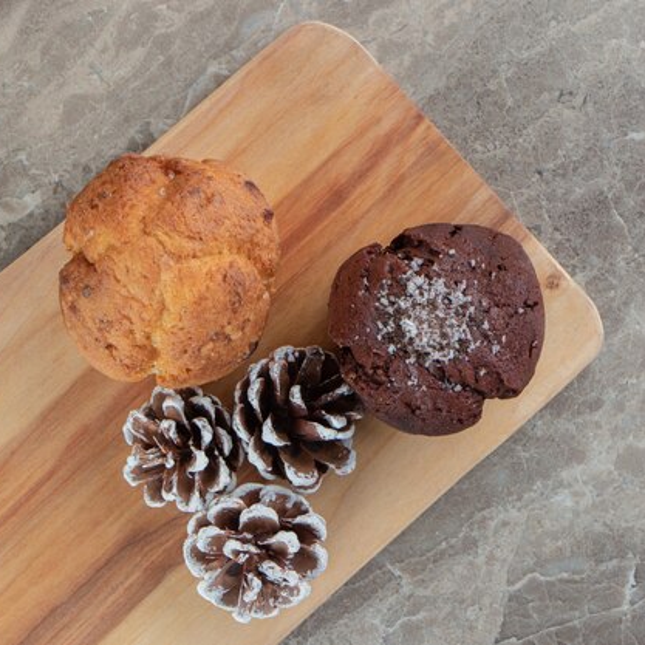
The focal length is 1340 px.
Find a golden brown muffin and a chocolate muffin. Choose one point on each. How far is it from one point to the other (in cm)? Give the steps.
Golden brown muffin: pixel (169, 269), depth ≈ 41.9 cm
Chocolate muffin: pixel (436, 325), depth ≈ 43.1 cm
Difference in the image plane ≈ 8.6 cm
Depth difference = 43.1 − 41.9 = 1.2 cm
Straight-line distance = √(difference in the image plane² + depth difference²) = √(8.6² + 1.2²) = 8.7 cm
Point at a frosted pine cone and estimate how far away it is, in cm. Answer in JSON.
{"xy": [297, 416], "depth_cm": 45.5}
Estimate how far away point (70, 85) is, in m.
0.515
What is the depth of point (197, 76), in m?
0.516
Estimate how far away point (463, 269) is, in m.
0.436
